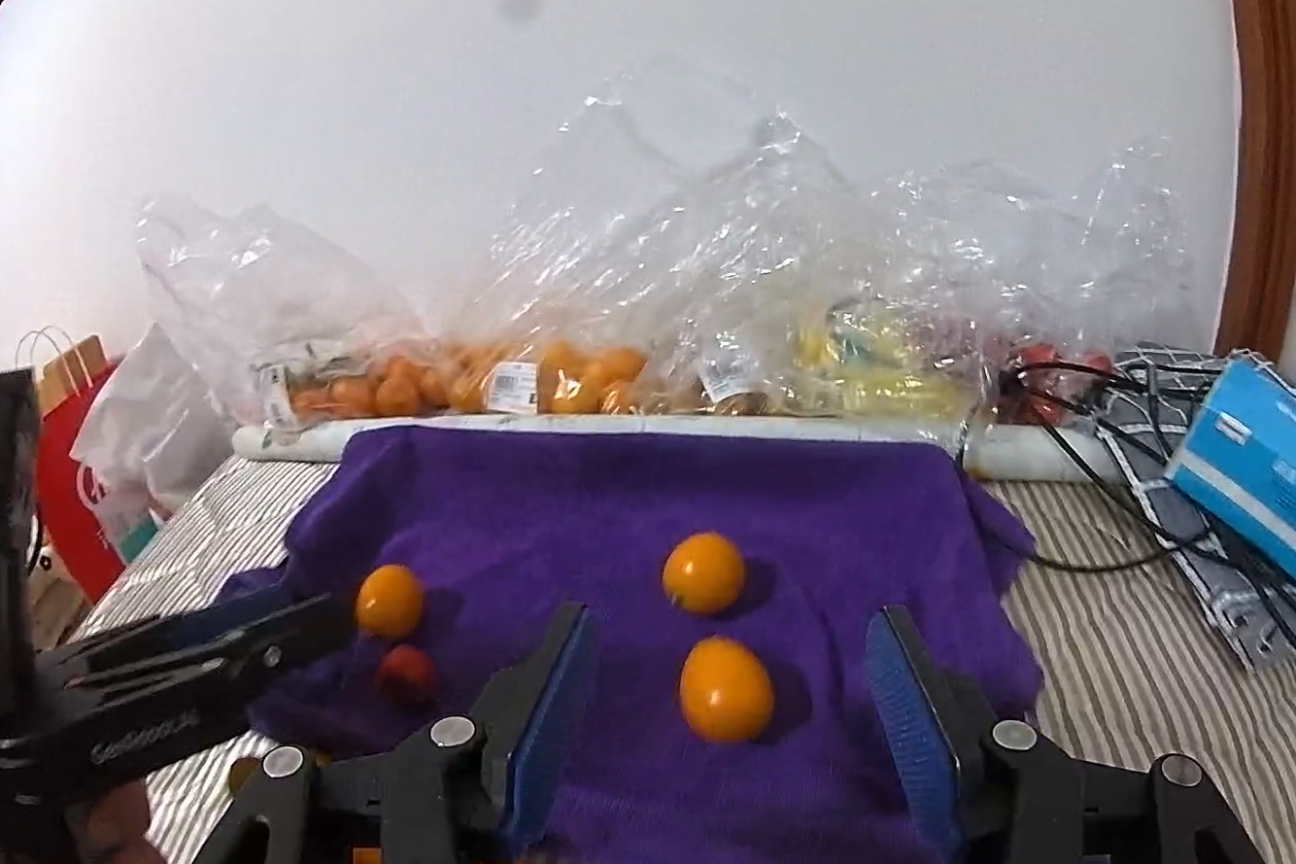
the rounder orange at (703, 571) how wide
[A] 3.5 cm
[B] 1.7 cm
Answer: A
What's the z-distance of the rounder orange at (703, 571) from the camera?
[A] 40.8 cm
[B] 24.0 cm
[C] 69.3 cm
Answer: B
